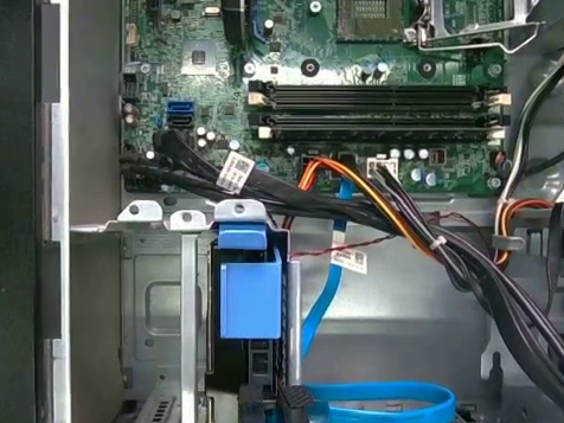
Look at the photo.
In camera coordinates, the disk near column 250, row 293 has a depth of 0.161 m.
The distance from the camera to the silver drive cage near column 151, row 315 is 0.307 m.
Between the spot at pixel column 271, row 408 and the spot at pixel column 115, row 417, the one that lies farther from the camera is the spot at pixel column 115, row 417.
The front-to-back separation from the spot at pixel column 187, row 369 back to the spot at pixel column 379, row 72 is 0.145 m.
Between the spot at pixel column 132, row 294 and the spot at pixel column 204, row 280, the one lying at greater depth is the spot at pixel column 132, row 294.
